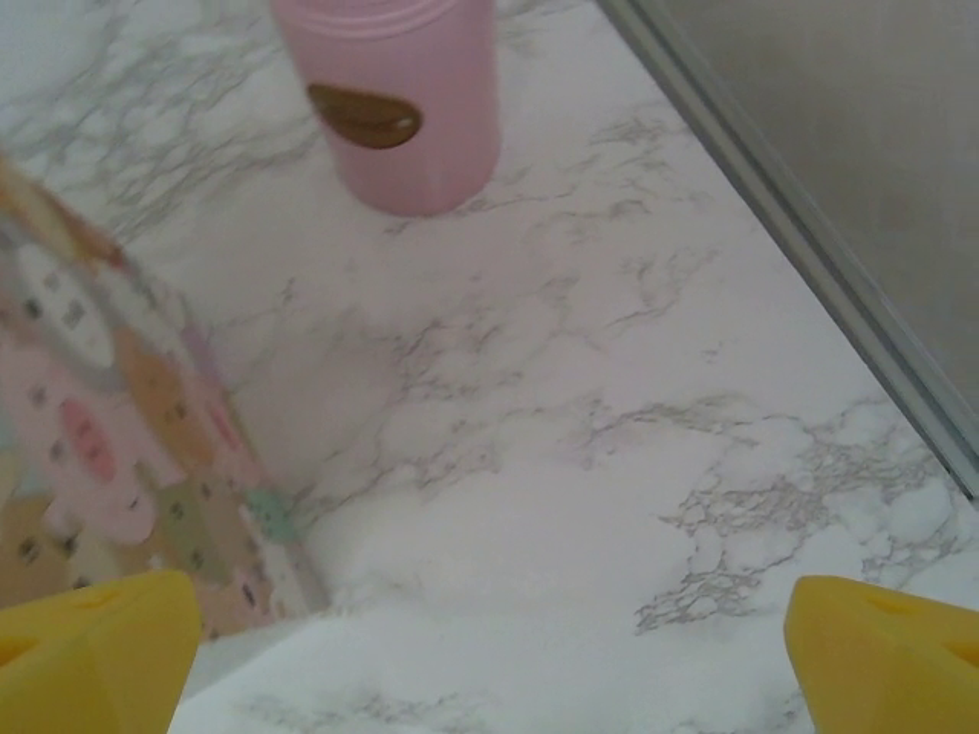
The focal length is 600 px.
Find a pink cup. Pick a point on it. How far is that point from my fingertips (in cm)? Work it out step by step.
Where the fingertips would meet: at (493, 604), depth ≈ 9.3 cm
Pink cup: at (400, 72), depth ≈ 26.1 cm
Forward = object depth - fingertip depth = 26.1 - 9.3 = 16.8 cm
Right of the fingertips ≈ -3.9 cm
Down from the fingertips ≈ -16.6 cm
Distance = sqrt(forward^2 + right^2 + down^2) = sqrt(16.8^2 + (-3.9)^2 + (-16.6)^2) = 23.9 cm
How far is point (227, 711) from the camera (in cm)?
29.0
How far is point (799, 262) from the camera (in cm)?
35.9
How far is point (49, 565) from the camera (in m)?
0.132
